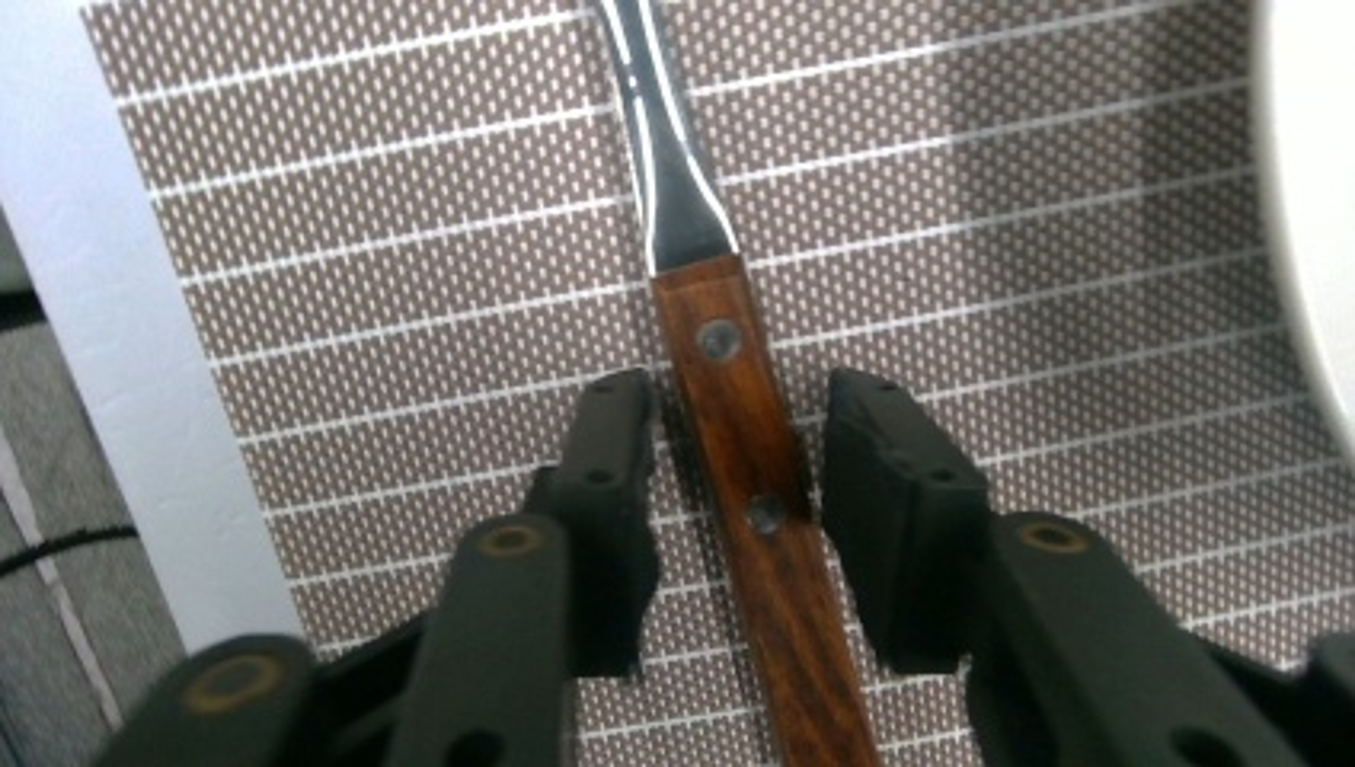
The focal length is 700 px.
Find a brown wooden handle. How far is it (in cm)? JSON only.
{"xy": [704, 295], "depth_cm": 8.4}
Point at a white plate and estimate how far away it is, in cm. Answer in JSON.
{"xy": [1305, 39], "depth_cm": 6.8}
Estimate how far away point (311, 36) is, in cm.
9.5
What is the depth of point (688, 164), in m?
0.098
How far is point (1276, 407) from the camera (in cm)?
11.5
